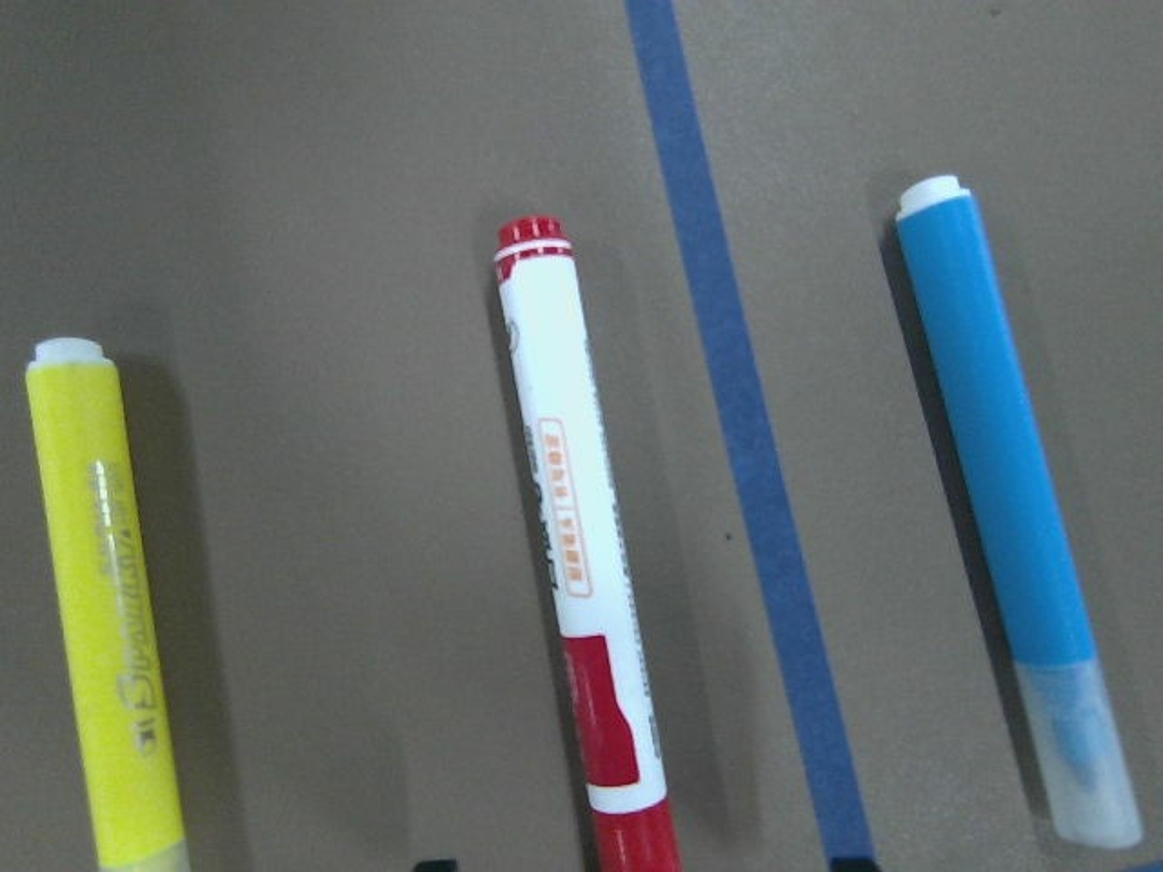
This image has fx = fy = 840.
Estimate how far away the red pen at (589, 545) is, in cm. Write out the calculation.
True span ≈ 1.5 cm
Edge pixels: (547, 553), (622, 540)
Span in pixels = sqrt((622 - 547)^2 + (553 - 540)^2) = 76 px
Depth = focal length * true span / span in pixels = 840 * 1.5 / 76 = 16.6 cm
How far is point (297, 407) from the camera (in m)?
0.172
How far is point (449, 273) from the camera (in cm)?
17.5
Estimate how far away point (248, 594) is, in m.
0.169
